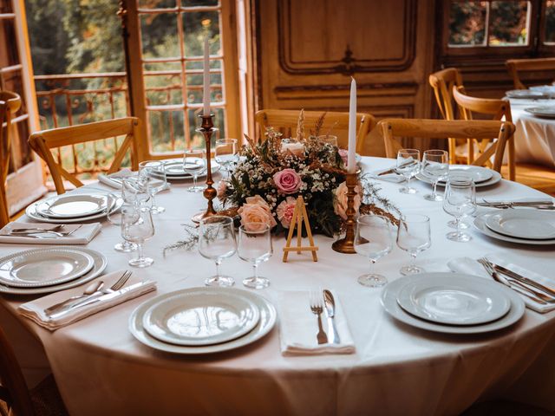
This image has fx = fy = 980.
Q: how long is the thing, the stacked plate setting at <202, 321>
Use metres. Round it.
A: around 0.3 m
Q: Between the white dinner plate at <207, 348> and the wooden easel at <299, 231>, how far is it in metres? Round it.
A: around 0.5 m
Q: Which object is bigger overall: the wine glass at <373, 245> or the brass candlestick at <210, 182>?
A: the brass candlestick
